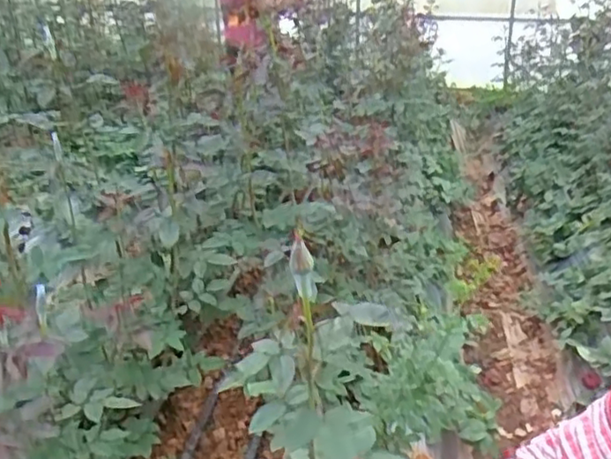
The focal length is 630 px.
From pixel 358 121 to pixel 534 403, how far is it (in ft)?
3.413

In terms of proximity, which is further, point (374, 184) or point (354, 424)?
point (374, 184)

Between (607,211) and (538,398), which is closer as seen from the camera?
(538,398)

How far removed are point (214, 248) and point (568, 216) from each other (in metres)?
1.795

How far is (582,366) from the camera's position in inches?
71.40

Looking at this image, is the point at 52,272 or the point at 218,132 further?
the point at 218,132

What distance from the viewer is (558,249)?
235.6cm

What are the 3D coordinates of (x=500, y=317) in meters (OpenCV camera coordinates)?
(0.745, 0.336, 2.403)

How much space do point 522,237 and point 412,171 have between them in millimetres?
686

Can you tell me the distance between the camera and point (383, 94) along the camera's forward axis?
7.102 ft

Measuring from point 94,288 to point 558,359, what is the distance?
1.494 metres

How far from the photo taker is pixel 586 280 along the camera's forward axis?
2.140m

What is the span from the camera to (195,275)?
120.9 cm

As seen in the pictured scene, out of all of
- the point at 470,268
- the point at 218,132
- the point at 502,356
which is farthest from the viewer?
the point at 470,268

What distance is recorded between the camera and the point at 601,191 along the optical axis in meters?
2.362

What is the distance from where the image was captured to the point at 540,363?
211.2cm

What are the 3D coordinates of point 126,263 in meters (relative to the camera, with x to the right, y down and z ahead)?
(-0.334, 0.063, 1.197)

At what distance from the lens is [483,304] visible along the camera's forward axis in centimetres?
251.8

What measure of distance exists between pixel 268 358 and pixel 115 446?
53.8cm

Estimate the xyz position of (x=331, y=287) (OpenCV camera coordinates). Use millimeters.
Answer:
(61, 132, 1453)

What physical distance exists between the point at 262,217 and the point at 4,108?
5.550ft

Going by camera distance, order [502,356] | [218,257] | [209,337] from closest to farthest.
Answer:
[218,257], [209,337], [502,356]

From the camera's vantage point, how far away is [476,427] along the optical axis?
1539 mm
